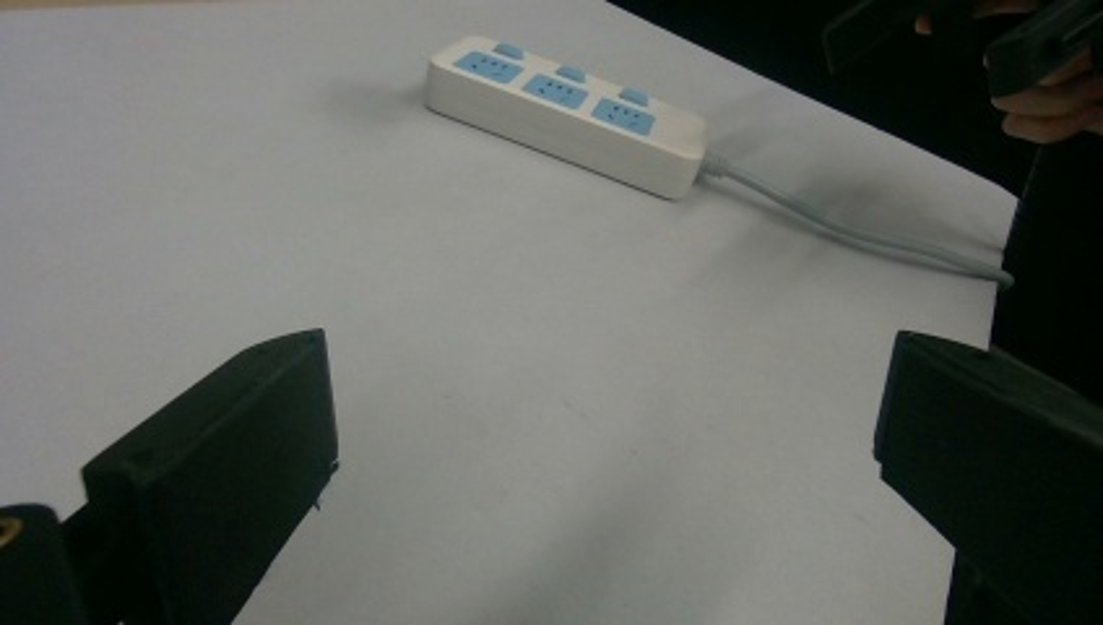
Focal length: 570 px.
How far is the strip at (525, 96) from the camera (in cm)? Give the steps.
Actual span ≈ 16.3 cm
Endpoints: (429, 60), (702, 164)
Span in the image = √((702 − 429)² + (164 − 60)²) = 292 px
Distance = focal length × actual span / span in the image = 570 × 16.3 / 292 = 31.8 cm
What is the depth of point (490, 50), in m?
0.35
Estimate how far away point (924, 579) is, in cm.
18.7
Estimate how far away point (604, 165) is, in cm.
32.1
